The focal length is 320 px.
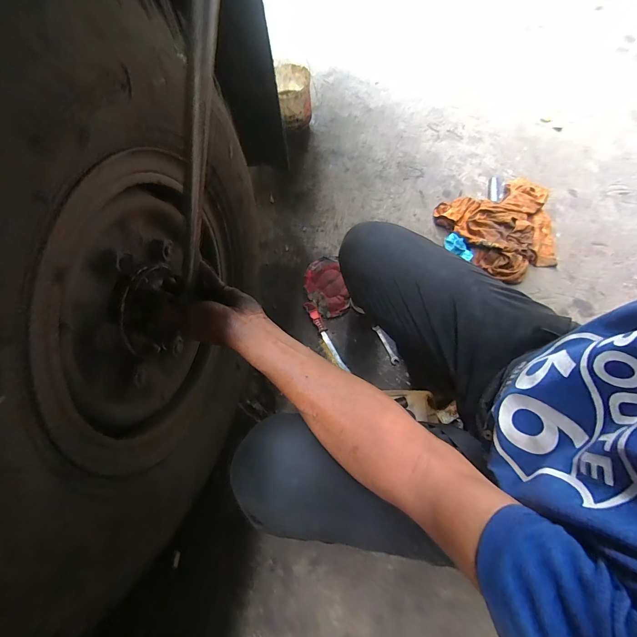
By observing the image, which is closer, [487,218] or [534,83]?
[487,218]

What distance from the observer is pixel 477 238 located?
0.889m

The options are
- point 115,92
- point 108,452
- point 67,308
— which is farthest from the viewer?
point 108,452

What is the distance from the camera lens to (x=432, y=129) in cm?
111.0

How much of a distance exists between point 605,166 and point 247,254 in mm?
1172

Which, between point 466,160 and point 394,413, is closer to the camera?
point 394,413

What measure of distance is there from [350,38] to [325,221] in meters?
0.618

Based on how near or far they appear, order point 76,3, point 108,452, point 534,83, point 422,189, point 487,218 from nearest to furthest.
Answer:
point 76,3 < point 108,452 < point 487,218 < point 422,189 < point 534,83

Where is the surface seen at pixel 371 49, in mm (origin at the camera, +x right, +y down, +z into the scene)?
(177, -900, 1070)

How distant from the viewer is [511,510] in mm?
226

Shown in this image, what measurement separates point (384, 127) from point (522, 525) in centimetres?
121.9

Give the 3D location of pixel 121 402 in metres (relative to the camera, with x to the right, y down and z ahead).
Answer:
(-0.262, 0.113, 0.426)

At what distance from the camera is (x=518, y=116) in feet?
4.180

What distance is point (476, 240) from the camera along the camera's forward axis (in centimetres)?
89.0

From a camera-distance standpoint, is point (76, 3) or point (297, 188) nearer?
point (76, 3)

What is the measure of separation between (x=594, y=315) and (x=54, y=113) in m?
1.111

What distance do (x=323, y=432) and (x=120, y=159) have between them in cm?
35.0

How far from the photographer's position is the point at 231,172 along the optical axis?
1.750 feet

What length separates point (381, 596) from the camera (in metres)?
0.654

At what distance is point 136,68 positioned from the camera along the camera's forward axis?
0.294m

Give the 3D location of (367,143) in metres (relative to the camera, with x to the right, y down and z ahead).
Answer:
(0.170, -0.601, 1.098)

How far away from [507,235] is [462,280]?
569mm

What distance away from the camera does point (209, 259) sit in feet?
1.895
